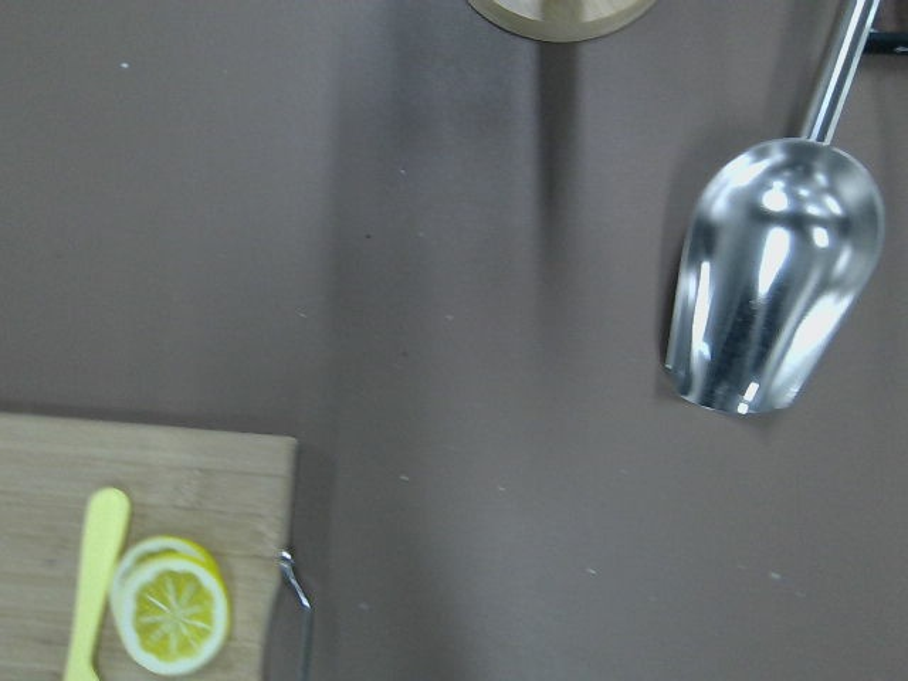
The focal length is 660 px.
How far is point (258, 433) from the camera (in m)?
0.378
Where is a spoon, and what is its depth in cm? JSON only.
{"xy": [783, 244], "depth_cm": 35.3}
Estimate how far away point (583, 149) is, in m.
0.389
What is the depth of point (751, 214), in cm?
35.0
